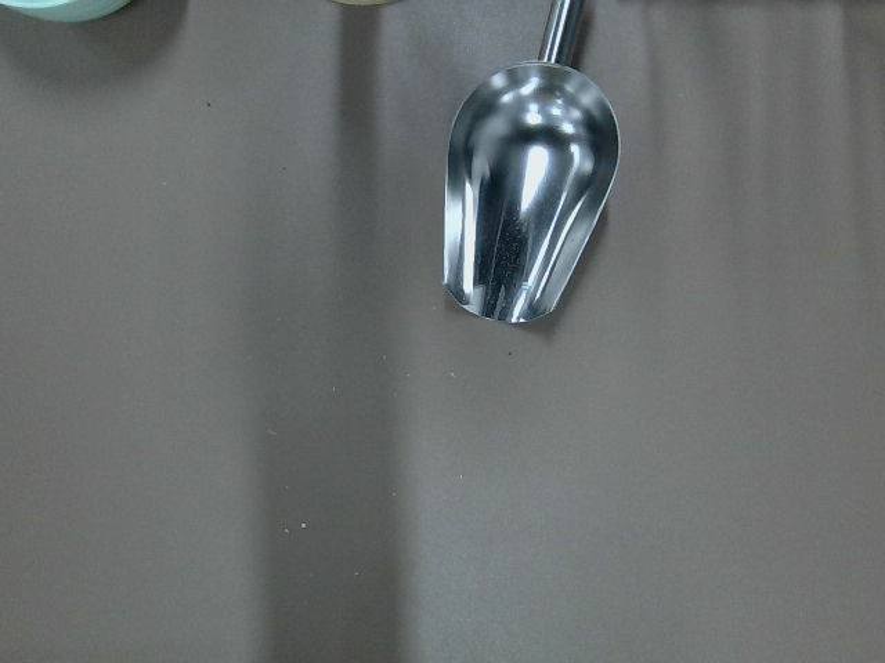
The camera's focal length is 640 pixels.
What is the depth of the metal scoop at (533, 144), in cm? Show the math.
Real span ≈ 15.7 cm
Edge pixels: (522, 320), (540, 49)
Span in pixels = √((540 - 522)² + (320 - 49)²) = 272 px
Distance = focal length · real span / span in pixels = 640 · 15.7 / 272 = 36.9 cm
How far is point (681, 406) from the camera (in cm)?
39.1
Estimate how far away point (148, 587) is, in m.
0.400
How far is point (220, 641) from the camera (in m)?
0.396
